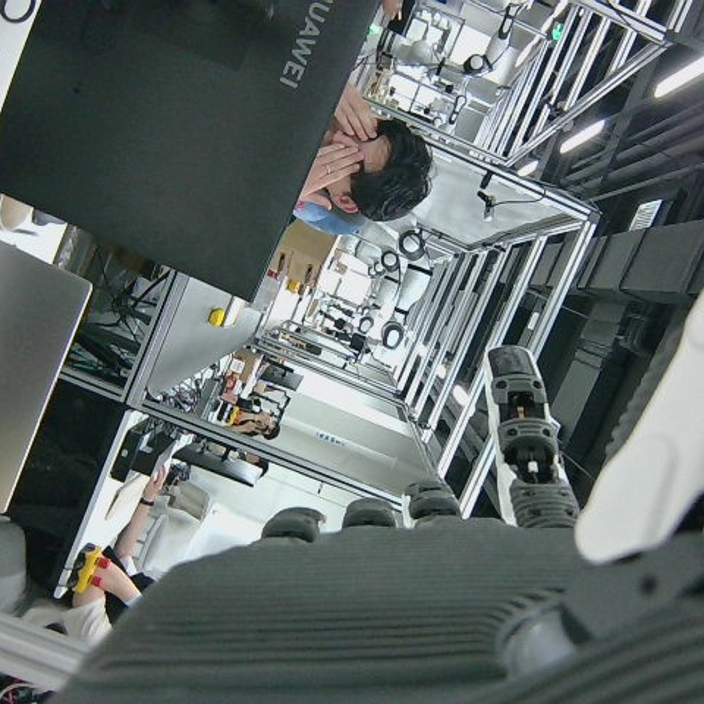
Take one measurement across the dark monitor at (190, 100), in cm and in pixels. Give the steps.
True size ~ 31.6 cm
Edges: (30, 34), (316, 152)
Apparent size = sqrt((316 - 30)**2 + (152 - 34)**2) = 309 px
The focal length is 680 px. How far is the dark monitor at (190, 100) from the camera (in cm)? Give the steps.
Distance = focal length * true size / apparent size = 680 * 31.6 / 309 = 69.5 cm
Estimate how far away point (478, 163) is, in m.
2.17
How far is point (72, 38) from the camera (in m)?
0.68
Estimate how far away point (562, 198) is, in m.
2.21
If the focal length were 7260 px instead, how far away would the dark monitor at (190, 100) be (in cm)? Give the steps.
Distance = focal length * true size / apparent size = 7260 * 31.6 / 309 = 742.4 cm
